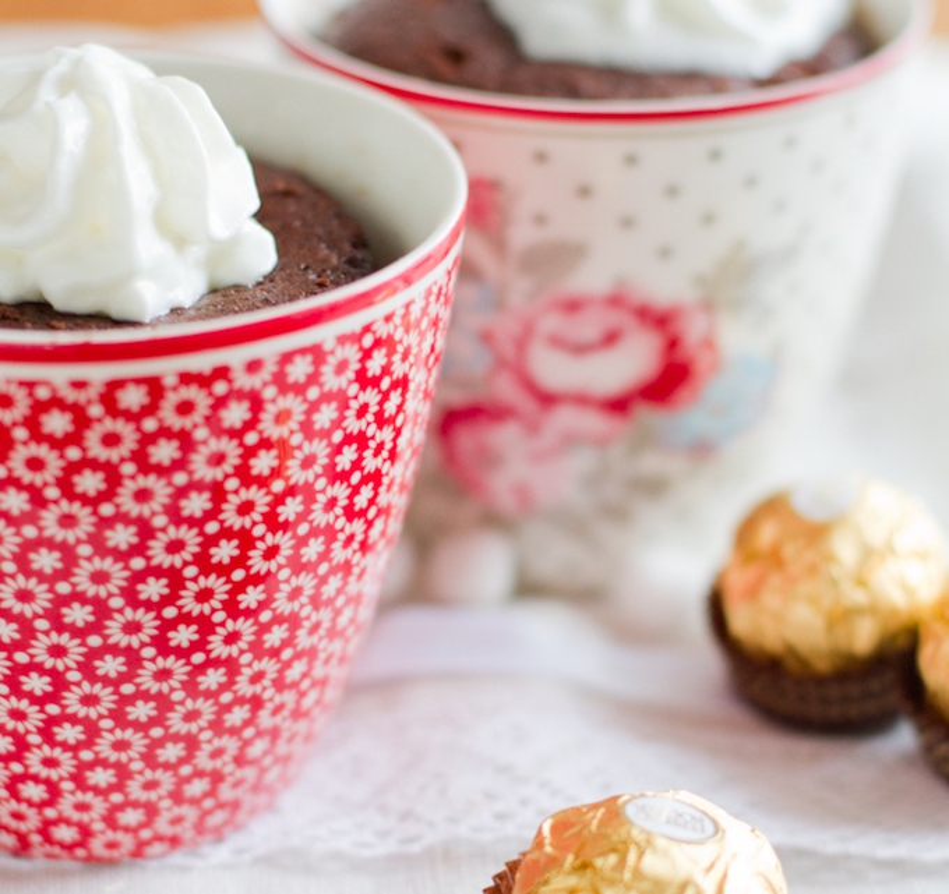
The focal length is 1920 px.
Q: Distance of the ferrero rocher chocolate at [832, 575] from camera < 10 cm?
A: No.
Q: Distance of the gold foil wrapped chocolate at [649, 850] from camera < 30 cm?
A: Yes.
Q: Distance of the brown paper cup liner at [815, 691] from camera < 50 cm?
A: Yes.
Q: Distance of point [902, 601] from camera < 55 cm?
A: Yes.
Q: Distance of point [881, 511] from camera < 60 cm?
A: Yes.
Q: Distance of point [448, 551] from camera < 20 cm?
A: No.
